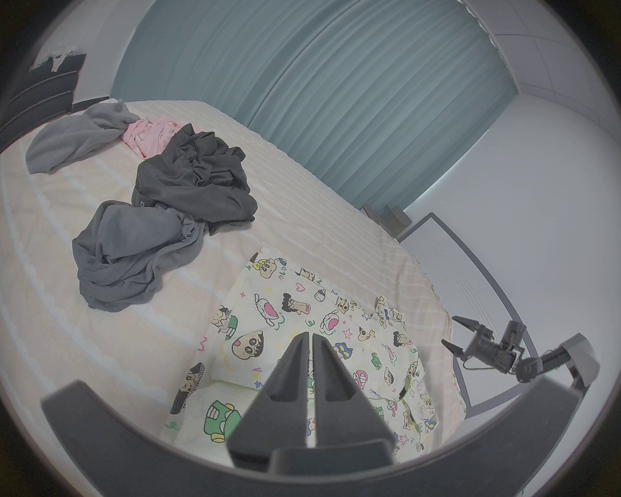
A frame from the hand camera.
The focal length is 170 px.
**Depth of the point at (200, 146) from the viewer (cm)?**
26.8 centimetres

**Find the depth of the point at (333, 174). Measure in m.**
1.435 metres

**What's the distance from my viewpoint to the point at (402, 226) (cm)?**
149.4 centimetres

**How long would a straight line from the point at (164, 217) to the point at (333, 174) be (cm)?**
147.3 centimetres

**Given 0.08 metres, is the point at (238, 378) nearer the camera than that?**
no

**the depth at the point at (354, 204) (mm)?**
1662 millimetres

